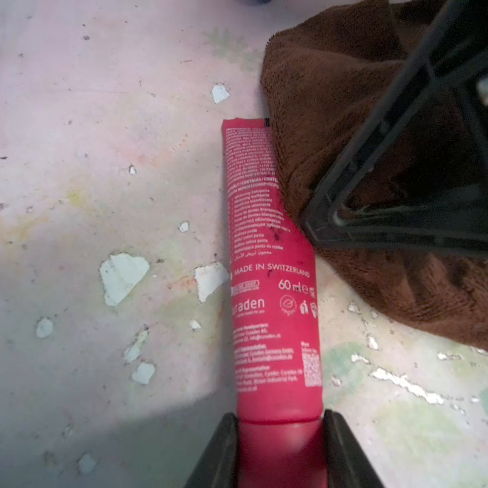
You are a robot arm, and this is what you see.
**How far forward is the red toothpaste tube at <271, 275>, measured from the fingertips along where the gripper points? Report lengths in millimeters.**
23 millimeters.

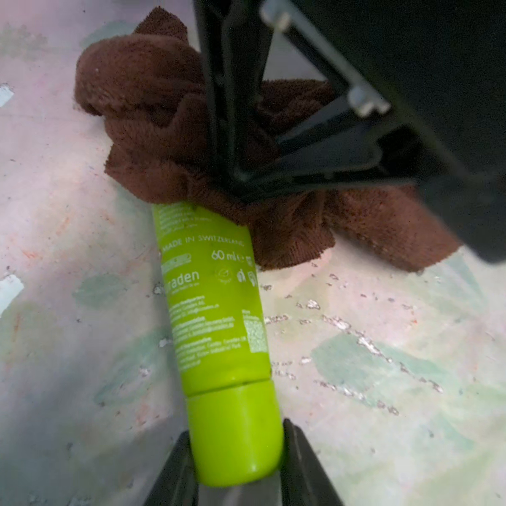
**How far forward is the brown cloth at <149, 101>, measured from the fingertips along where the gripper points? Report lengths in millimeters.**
48 millimeters.

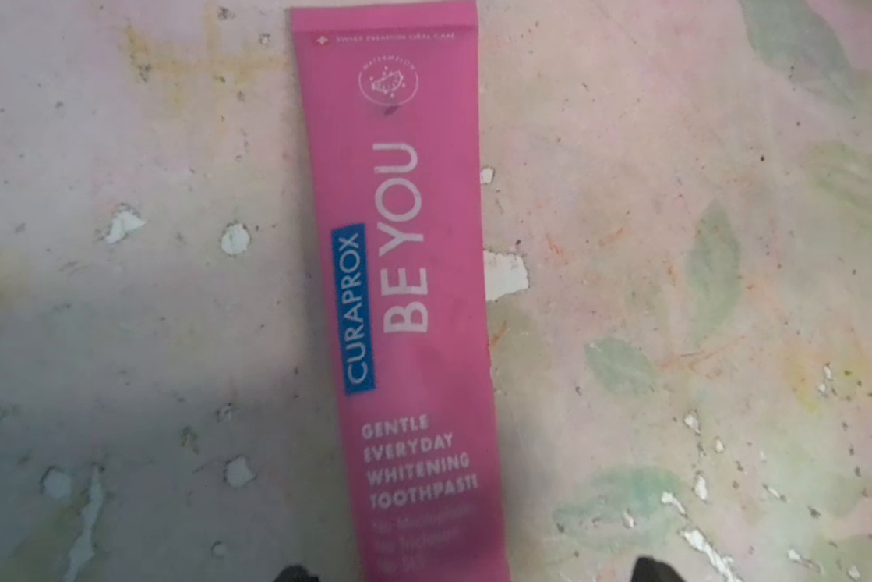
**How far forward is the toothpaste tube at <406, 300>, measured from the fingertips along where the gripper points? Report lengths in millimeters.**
30 millimeters.

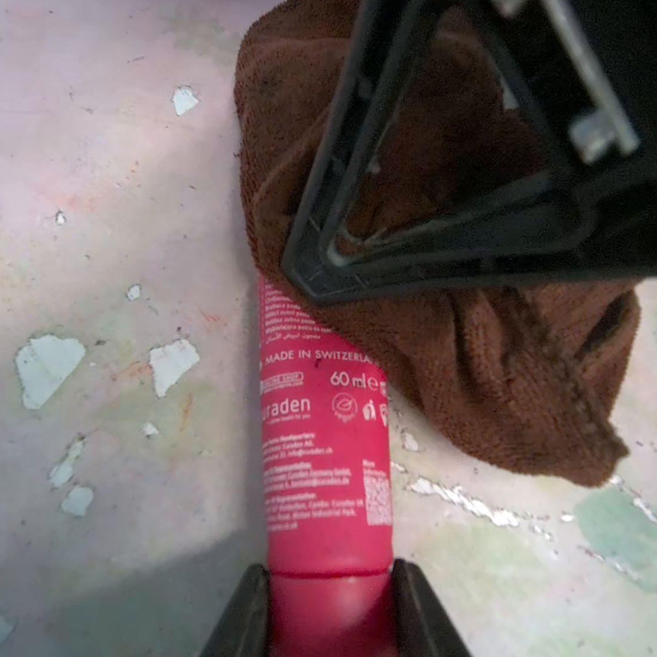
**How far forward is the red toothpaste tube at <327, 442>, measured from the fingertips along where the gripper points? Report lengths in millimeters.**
9 millimeters.

